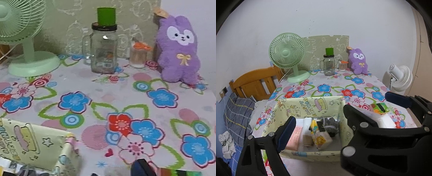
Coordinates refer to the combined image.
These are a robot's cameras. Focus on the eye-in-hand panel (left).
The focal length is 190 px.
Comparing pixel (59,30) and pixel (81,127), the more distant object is pixel (59,30).
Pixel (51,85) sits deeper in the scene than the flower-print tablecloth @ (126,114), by 3 inches.
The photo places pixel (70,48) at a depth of 27 inches.
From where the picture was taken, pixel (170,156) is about 12 inches away.
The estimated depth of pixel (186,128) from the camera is 15 inches.
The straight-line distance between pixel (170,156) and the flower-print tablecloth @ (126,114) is 5 inches.
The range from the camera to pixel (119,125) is 15 inches.
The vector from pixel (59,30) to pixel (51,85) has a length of 10 inches.
